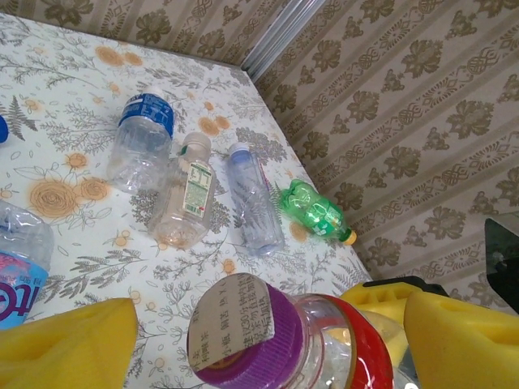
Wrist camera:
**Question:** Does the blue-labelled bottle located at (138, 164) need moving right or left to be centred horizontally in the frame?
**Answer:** right

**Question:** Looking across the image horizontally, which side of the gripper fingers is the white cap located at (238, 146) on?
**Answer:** left

